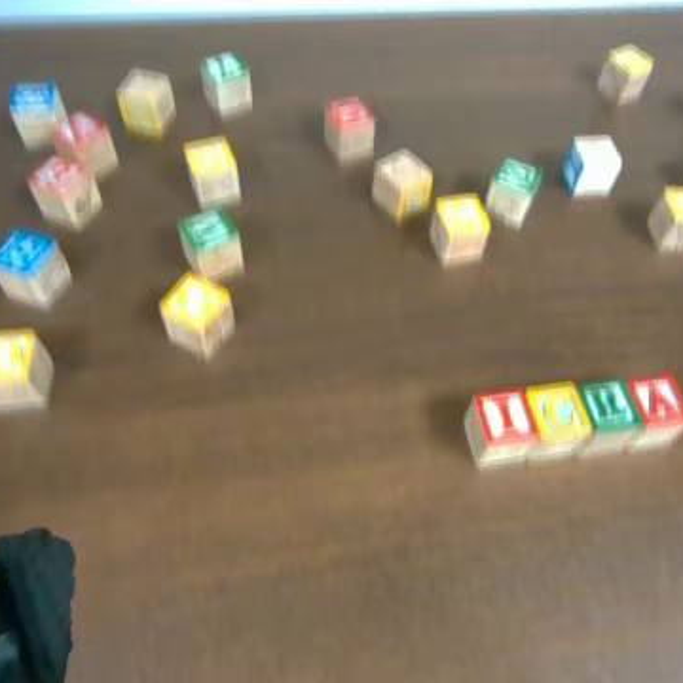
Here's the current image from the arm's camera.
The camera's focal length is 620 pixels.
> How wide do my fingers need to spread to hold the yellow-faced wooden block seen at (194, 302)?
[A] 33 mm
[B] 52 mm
A
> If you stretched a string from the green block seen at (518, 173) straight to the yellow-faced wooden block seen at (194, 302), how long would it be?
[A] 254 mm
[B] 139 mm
A
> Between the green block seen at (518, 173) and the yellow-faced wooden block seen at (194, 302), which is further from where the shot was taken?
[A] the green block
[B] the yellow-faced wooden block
A
